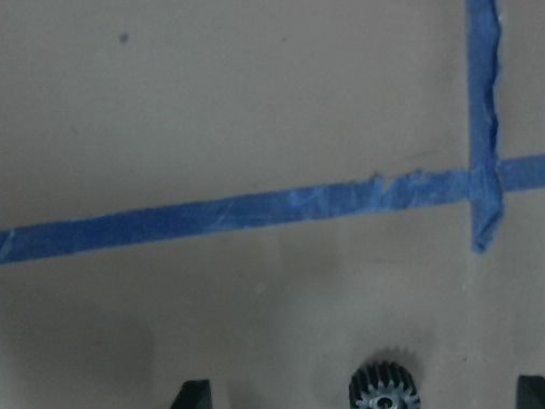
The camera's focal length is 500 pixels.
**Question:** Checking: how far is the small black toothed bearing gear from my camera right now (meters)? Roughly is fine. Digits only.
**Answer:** 0.16

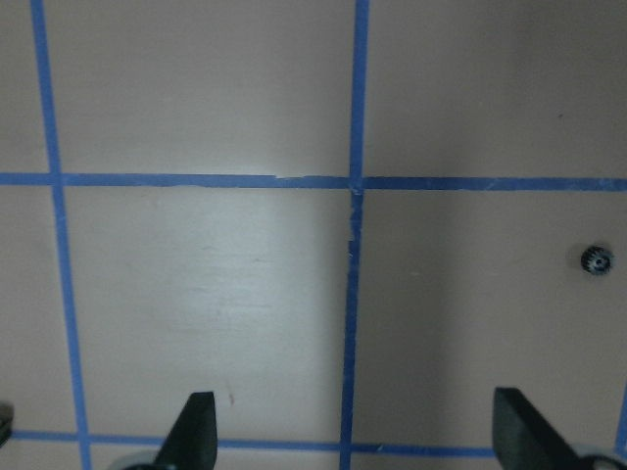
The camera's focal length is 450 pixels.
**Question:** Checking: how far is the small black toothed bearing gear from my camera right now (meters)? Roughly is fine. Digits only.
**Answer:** 0.36

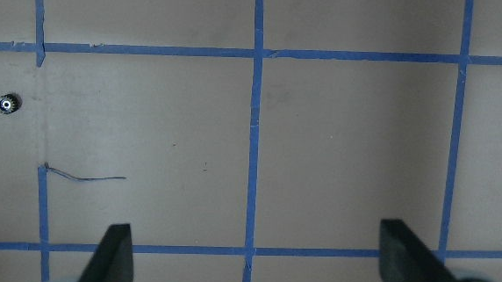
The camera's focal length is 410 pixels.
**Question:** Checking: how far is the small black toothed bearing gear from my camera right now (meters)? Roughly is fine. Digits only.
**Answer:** 0.46

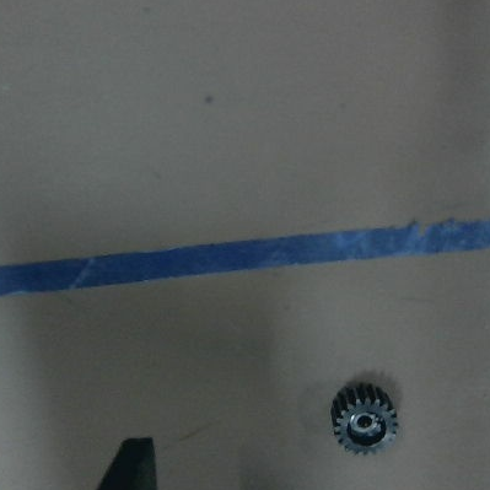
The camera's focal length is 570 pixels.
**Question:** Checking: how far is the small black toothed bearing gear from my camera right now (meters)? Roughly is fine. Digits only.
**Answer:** 0.19

